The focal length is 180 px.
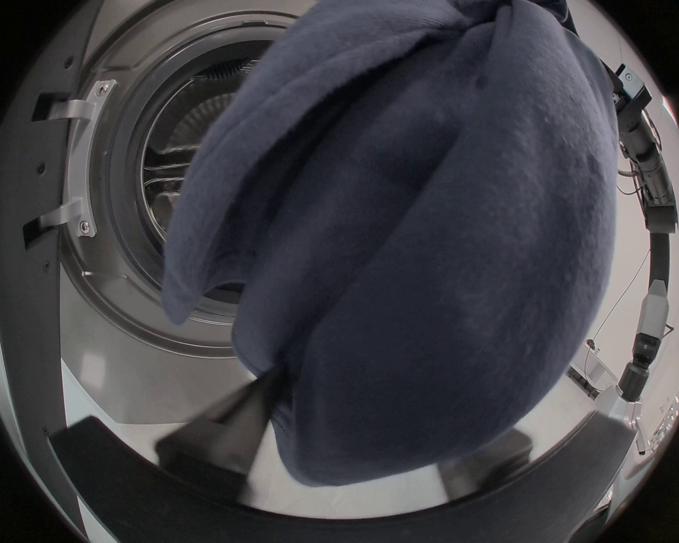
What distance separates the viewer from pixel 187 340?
0.18 meters

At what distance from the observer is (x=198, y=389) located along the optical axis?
21.4 centimetres

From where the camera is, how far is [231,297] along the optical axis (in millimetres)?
213

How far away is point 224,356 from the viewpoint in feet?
0.71

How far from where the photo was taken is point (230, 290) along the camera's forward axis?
0.23 metres

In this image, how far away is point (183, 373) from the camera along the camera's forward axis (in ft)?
0.61

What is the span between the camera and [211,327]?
189mm

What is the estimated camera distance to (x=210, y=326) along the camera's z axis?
0.19m
